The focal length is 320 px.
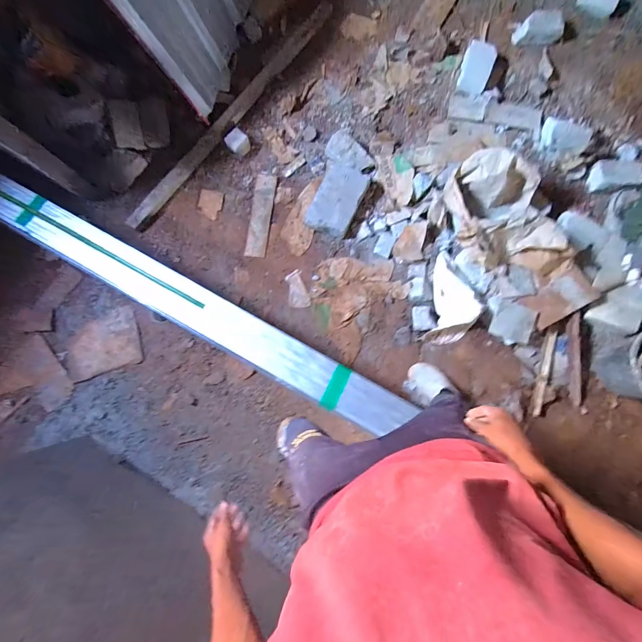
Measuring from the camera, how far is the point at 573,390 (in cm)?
129.1

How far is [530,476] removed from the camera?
0.462m

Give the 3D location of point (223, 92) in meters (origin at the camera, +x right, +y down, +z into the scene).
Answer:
(-0.455, -1.062, 1.469)

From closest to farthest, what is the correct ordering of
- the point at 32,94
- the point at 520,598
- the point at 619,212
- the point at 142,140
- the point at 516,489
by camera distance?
1. the point at 520,598
2. the point at 516,489
3. the point at 32,94
4. the point at 619,212
5. the point at 142,140

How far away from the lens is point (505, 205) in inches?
54.19

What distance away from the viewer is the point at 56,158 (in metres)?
1.271

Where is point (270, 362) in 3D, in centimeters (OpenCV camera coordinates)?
(-19.6, 16.2, 122.1)

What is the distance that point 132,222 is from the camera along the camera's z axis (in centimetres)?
142.8

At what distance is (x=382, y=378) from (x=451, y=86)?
4.650ft

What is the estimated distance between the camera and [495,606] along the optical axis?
19.6 centimetres

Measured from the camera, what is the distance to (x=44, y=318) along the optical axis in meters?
1.558

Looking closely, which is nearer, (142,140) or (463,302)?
(463,302)

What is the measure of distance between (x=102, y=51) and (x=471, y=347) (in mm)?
2024

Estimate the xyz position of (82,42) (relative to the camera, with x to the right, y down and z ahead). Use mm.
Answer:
(-973, -1135, 1289)

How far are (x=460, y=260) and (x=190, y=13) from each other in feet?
4.877

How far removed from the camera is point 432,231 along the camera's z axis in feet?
4.581

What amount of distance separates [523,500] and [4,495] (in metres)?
1.213

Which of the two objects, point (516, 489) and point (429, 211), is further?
point (429, 211)

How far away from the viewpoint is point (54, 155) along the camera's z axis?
1.265m

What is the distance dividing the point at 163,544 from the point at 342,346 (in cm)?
103.0

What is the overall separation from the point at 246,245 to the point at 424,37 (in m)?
1.342

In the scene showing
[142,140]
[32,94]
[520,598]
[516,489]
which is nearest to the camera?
[520,598]

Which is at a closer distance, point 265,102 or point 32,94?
point 32,94
